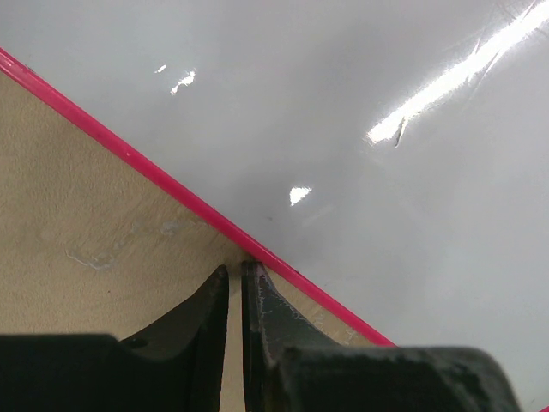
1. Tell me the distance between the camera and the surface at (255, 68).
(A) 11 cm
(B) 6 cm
(A)
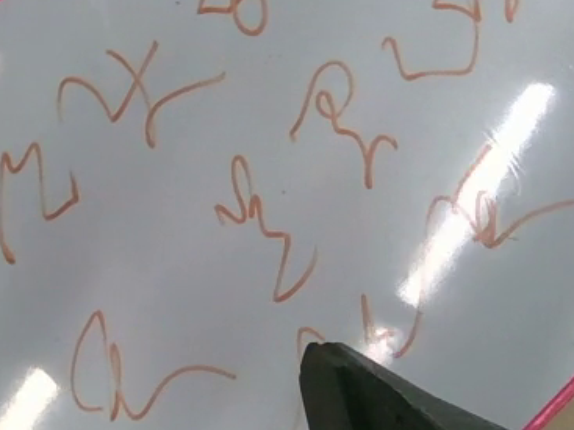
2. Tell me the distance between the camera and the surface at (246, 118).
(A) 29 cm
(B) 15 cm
(A)
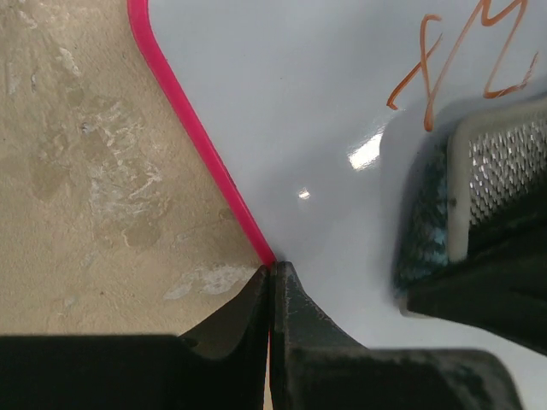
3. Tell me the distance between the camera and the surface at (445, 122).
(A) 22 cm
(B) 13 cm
(B)
